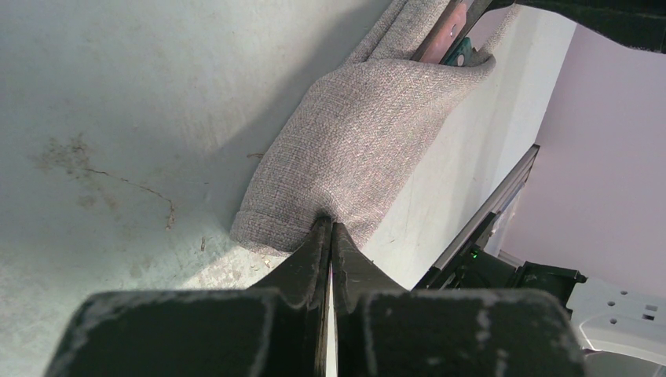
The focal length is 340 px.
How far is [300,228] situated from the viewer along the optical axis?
0.418 ft

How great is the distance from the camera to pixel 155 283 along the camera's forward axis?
0.373ft

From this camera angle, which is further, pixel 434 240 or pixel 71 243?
pixel 434 240

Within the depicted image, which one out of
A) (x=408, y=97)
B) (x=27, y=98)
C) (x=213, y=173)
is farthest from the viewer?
(x=408, y=97)

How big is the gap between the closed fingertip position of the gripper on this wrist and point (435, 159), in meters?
0.146

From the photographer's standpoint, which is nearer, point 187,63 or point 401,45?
point 187,63

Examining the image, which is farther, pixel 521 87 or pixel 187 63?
pixel 521 87

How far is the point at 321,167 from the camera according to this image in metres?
0.124

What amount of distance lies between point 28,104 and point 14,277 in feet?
0.142

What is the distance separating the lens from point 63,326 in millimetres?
96

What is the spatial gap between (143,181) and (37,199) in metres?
0.024

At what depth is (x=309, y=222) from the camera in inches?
5.07

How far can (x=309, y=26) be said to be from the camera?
0.120 metres

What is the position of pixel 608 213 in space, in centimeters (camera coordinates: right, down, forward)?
(49.5, 4.2, 60.5)

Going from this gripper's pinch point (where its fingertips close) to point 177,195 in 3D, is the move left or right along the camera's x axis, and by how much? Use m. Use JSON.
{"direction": "left", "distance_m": 0.049}

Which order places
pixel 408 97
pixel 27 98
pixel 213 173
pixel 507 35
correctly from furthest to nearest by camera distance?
pixel 507 35
pixel 408 97
pixel 213 173
pixel 27 98

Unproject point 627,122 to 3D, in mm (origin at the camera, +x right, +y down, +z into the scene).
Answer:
(460, -105, 525)

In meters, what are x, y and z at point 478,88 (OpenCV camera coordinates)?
(0.118, -0.083, 0.275)

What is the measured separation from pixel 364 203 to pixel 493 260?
371 mm

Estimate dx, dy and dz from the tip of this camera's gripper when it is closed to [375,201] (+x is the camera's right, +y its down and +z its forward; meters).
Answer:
(0.021, -0.012, 0.009)

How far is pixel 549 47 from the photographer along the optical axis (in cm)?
40.2

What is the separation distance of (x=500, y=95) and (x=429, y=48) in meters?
0.218

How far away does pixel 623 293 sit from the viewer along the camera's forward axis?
1.124 feet

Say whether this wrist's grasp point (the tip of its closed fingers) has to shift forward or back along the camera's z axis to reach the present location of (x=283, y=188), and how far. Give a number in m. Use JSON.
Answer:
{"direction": "back", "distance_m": 0.026}

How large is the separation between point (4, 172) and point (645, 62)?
2.238 feet

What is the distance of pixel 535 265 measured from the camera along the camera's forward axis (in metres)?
0.424
